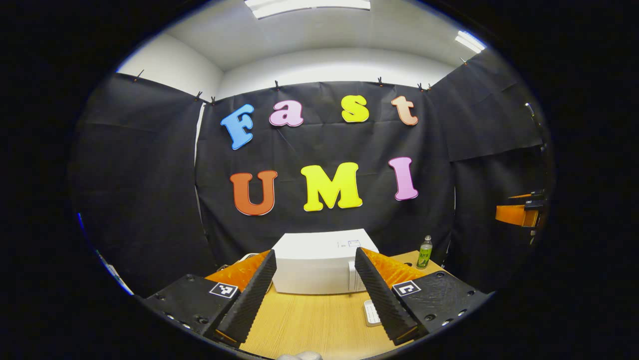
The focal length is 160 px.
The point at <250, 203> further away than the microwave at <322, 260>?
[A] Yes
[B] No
[A]
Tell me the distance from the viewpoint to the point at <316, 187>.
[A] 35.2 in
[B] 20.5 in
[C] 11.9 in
[A]
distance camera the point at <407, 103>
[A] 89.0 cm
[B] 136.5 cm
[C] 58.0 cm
[A]
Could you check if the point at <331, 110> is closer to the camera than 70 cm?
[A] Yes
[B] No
[B]
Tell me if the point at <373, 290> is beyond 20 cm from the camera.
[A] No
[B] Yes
[A]
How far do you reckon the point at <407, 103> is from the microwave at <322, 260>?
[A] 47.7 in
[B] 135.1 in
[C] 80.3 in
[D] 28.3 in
[A]
